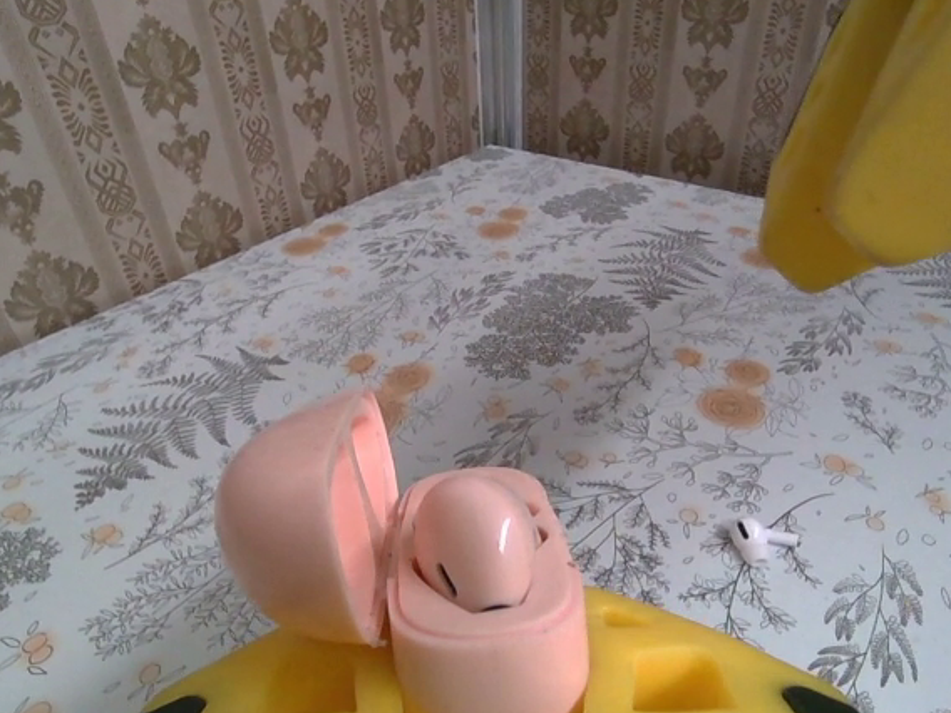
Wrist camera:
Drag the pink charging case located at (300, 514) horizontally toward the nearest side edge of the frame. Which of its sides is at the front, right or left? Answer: Left.
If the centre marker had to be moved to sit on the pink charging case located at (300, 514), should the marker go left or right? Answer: Left.
